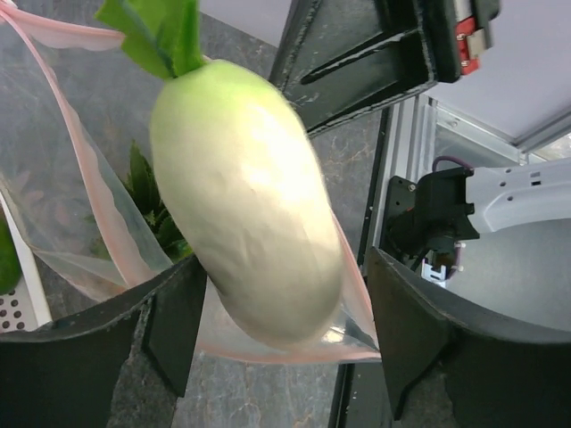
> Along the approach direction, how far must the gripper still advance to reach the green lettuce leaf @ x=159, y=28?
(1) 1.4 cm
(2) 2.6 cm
2
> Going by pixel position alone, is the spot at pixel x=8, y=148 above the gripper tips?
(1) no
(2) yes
2
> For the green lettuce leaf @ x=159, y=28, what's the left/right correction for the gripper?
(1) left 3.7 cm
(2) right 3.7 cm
1
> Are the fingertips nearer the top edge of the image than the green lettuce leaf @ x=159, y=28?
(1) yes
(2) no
2
